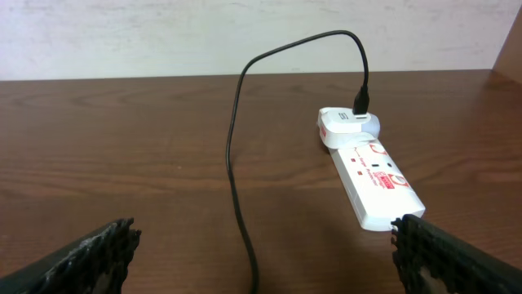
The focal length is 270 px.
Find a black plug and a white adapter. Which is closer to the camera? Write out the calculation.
Black plug: pixel (361, 102), depth ≈ 31.8 cm
White adapter: pixel (383, 197), depth ≈ 25.9 cm
Comparison: 25.9 < 31.8
Answer: white adapter
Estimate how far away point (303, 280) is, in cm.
22.2
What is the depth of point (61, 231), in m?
0.268
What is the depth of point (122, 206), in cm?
29.4
